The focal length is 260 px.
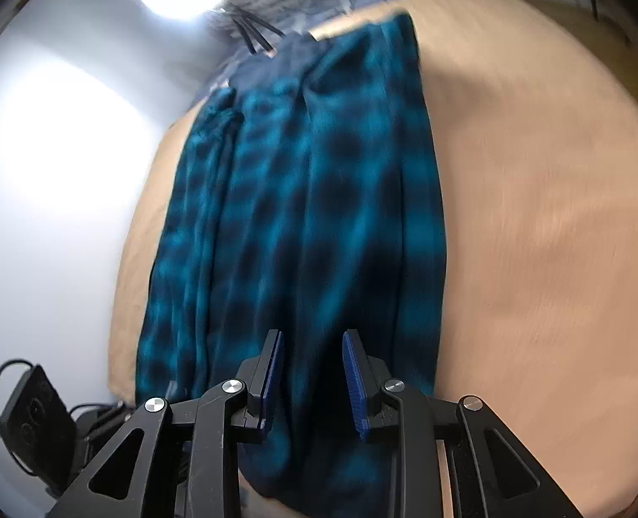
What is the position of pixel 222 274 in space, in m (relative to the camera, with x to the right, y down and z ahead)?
(-0.103, 0.015, 0.261)

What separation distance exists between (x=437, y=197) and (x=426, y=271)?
56 mm

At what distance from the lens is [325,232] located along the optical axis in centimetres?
17.8

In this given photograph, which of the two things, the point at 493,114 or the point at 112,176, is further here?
the point at 112,176

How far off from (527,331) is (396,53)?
0.297 metres

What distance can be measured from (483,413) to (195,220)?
1.098 feet

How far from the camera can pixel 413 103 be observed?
0.198 meters

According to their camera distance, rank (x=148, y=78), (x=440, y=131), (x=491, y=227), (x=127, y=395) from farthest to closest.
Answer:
(x=148, y=78) > (x=127, y=395) > (x=440, y=131) > (x=491, y=227)

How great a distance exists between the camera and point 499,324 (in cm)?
12.6

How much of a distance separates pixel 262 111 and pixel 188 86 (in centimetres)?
67.3

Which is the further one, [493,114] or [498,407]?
[493,114]

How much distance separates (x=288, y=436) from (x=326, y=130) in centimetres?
24.2

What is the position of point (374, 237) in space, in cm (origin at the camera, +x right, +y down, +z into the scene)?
(3.5, -1.4, 16.1)

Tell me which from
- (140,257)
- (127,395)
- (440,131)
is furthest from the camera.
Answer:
(140,257)

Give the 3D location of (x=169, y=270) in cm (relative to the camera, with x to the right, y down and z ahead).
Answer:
(-19.8, 1.3, 30.2)

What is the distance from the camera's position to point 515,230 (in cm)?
13.4

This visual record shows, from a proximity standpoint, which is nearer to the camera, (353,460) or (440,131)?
(353,460)

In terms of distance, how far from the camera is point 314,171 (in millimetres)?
197

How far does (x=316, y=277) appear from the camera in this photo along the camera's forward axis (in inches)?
6.63

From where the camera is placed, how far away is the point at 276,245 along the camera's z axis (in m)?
0.214

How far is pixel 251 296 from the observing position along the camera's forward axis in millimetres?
224

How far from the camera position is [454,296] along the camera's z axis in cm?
14.6

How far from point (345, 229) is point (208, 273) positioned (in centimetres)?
17.1
